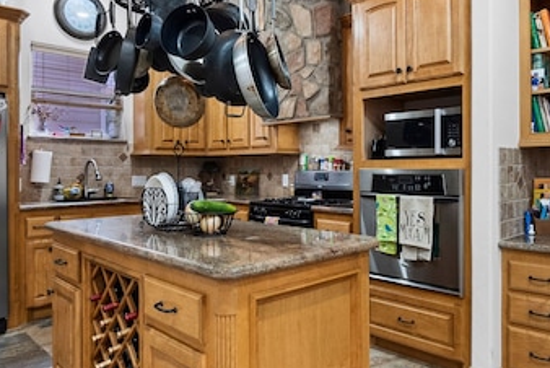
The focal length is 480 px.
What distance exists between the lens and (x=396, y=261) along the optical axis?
9.96 feet

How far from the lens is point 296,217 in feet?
12.4

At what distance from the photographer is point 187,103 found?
2.36m

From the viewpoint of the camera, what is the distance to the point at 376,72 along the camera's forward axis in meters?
3.15

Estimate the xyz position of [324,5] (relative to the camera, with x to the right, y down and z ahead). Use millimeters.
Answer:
(416, -1458, 3888)

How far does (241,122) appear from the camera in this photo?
4777 millimetres

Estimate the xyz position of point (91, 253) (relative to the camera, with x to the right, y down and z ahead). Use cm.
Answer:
(-82, 31, 224)

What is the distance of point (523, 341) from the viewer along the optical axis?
2.52 meters

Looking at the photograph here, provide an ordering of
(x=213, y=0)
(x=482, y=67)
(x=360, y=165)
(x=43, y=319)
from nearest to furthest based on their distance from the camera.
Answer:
(x=213, y=0)
(x=482, y=67)
(x=360, y=165)
(x=43, y=319)

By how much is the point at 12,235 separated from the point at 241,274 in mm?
3043

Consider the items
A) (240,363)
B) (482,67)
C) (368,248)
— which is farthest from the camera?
(482,67)

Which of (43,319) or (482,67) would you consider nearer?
(482,67)

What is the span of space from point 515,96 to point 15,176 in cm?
354

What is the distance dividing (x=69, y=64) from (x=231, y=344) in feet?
13.4

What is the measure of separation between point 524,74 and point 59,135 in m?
3.96

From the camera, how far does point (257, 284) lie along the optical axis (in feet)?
4.99

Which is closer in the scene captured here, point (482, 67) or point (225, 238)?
point (225, 238)

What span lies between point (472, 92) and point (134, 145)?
11.4 ft

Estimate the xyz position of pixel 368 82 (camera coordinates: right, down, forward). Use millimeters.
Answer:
(640, -688, 3198)

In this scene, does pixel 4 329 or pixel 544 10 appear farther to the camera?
pixel 4 329

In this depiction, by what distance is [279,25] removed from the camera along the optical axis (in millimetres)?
4398

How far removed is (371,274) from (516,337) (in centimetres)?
96

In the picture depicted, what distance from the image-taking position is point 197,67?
2.07 meters
